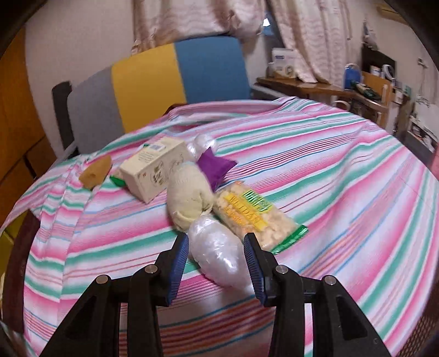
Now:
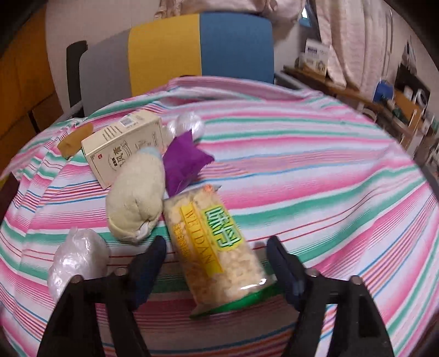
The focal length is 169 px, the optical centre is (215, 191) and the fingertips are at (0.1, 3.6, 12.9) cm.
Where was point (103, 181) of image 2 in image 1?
[146, 196]
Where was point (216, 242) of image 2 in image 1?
[256, 210]
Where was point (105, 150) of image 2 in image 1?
[148, 169]
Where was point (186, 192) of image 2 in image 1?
[222, 188]
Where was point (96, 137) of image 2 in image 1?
[134, 161]
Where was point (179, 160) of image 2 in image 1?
[211, 168]
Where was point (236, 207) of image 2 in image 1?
[258, 192]
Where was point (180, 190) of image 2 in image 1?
[216, 189]
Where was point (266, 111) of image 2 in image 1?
[256, 123]
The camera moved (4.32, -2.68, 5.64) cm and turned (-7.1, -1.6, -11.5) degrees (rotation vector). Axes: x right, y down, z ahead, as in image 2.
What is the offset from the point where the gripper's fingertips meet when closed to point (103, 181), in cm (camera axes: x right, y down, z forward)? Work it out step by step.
In image 1: (146, 196)
Lens distortion: too large to triangulate
Estimated depth ≈ 16.1 cm
Right of the camera ≈ -12.7 cm
Down from the camera ≈ -1.2 cm
Offset = (right, down, depth) − fingertips = (-12.7, -1.2, 16.1) − (0.1, 3.6, 12.9) = (-12.8, -4.8, 3.2) cm
Between the fingers? no
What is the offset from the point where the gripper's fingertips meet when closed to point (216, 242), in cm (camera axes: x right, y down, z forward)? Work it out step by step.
In image 1: (256, 210)
Lens distortion: small
Without the rotation = (256, 210) rotated by (7.1, 1.6, 11.5) degrees = (258, 197)
Parallax in y = 197 − 242 = -45 px
Pixels from centre = 197 − 191 = 6 px
Depth = (focal length × move down − pixels from centre × move ahead) ÷ parallax = (169 × (-2.68) − 6 × 5.64) ÷ (-45) = (-452.92 − 33.84) ÷ (-45) = -486.76 ÷ (-45) = 10.8 cm
Right of the camera ≈ 0.0 cm
Down from the camera ≈ 3.4 cm
Offset = (right, down, depth) − fingertips = (0.0, 3.4, 10.8) − (0.1, 3.6, 12.9) = (-0.1, -0.2, -2.1) cm
Between the fingers? yes
